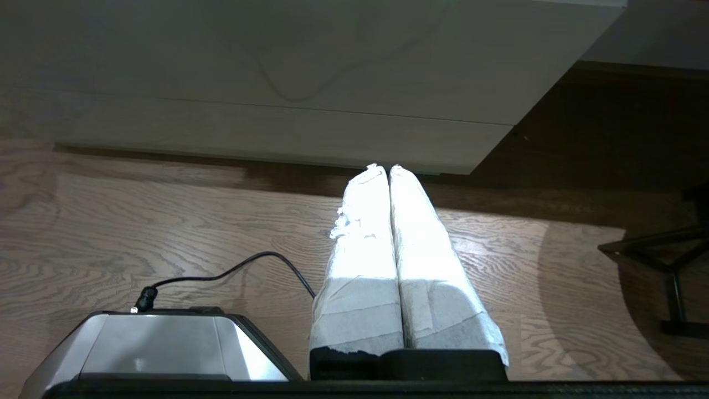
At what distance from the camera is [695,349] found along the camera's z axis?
797mm

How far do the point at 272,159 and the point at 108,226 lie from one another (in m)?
0.46

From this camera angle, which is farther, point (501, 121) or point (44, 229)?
point (44, 229)

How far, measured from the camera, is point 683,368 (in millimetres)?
784

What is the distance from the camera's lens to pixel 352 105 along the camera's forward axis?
0.56 m

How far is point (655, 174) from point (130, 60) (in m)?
1.18

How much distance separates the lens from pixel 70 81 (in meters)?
0.56

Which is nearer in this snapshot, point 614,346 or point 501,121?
point 501,121

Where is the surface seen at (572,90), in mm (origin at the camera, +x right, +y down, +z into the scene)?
(610, -312, 977)

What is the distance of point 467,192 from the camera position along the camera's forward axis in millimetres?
904

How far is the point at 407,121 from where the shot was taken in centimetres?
59.6

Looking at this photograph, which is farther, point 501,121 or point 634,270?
point 634,270

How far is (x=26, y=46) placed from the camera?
0.48 meters

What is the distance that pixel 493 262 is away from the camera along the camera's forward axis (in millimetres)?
855

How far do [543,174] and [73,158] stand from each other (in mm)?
1247

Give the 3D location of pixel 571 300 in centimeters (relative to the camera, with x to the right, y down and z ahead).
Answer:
(51.5, 23.4, 82.9)

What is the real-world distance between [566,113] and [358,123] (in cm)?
67.5

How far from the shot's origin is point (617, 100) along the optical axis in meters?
0.97

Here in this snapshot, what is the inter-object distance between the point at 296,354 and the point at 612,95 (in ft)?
3.54

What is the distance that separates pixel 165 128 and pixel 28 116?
0.29 meters

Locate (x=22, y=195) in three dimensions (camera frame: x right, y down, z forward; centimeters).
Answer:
(-86.7, -1.6, 92.0)
